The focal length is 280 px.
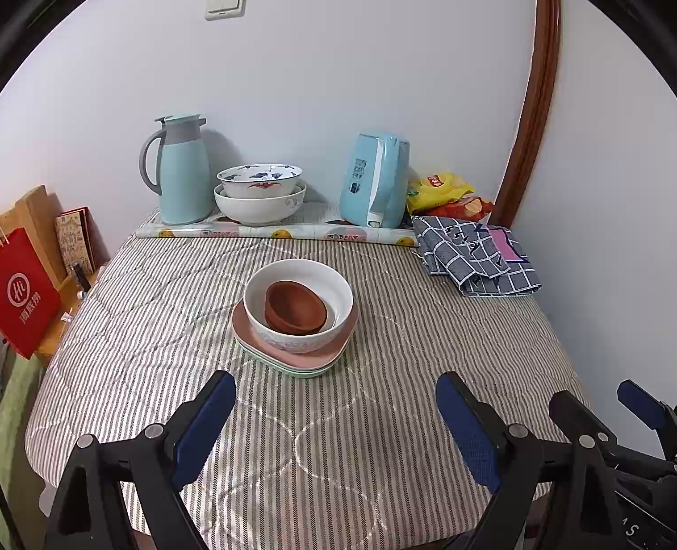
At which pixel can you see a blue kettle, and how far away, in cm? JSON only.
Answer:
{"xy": [375, 179], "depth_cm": 51.3}

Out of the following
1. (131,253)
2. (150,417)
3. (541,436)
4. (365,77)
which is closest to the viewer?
(150,417)

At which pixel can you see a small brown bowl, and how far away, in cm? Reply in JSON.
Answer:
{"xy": [296, 311], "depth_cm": 31.3}

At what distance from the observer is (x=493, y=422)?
7.1 cm

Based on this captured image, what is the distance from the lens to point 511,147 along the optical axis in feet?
2.068

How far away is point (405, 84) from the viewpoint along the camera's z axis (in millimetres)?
530

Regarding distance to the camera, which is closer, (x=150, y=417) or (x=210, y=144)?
(x=150, y=417)

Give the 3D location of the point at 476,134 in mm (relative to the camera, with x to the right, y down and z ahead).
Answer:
(373, -393, 611)

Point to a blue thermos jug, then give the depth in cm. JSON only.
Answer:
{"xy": [182, 168], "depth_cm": 46.6}

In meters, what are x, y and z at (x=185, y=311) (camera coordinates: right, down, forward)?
(-0.226, 0.050, 0.358)

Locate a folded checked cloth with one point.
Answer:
[474, 257]

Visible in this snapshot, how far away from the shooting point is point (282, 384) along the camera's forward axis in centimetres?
29.2

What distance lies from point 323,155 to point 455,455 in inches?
25.60

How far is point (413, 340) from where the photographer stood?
372 mm

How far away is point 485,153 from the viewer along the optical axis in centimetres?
64.6

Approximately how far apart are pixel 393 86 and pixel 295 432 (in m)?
0.700

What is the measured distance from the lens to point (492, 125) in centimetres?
59.2

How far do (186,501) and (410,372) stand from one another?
305 millimetres

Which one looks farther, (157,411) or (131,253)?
(131,253)

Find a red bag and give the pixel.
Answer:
(19, 293)

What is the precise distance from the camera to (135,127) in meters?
0.483

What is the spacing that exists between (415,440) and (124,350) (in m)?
0.395

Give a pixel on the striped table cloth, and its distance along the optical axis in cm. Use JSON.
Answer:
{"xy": [384, 346], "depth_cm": 35.8}
